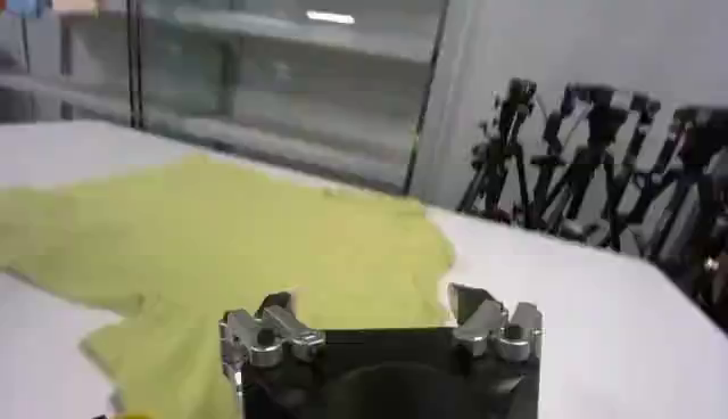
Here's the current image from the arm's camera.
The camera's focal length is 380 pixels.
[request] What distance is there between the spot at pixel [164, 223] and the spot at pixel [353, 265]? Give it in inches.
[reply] 8.0 in
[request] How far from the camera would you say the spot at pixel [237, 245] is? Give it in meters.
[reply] 0.373 m
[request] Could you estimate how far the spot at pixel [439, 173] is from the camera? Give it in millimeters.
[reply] 1641 mm
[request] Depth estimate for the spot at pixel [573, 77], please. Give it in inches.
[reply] 56.7 in
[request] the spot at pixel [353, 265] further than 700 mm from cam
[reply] No
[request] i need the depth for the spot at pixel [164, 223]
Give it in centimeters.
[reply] 39.1 cm
